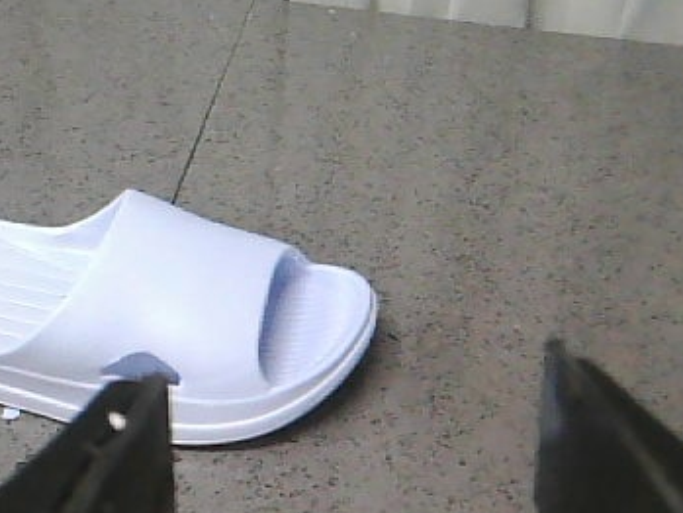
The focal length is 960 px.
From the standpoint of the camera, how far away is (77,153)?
553 mm

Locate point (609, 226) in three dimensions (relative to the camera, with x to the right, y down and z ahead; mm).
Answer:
(151, -17, 546)

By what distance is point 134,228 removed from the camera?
16.23 inches

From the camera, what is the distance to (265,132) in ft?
1.935

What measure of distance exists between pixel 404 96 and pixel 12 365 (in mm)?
339

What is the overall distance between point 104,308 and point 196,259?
4.5 cm

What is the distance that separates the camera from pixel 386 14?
736 millimetres

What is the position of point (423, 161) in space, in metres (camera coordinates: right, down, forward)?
(0.050, -0.057, 0.581)

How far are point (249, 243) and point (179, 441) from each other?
0.091 m

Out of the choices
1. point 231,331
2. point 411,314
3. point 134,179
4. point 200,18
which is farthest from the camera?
point 200,18

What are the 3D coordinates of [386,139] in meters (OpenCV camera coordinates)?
(0.028, -0.072, 0.594)

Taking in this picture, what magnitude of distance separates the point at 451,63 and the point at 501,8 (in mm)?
83

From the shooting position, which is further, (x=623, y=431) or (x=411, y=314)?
(x=411, y=314)

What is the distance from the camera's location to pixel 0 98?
1.940 feet

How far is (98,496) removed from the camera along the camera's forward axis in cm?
9.0

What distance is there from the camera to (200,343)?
0.393m

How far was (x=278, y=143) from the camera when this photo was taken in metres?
0.581

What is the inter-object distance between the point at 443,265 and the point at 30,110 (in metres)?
0.272

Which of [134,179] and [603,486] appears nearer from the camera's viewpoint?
[603,486]

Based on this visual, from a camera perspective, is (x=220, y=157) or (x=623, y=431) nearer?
(x=623, y=431)

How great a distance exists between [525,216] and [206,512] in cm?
25.8

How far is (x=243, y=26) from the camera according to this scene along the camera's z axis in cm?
69.8

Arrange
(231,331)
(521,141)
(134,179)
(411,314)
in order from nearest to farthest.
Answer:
(231,331), (411,314), (134,179), (521,141)
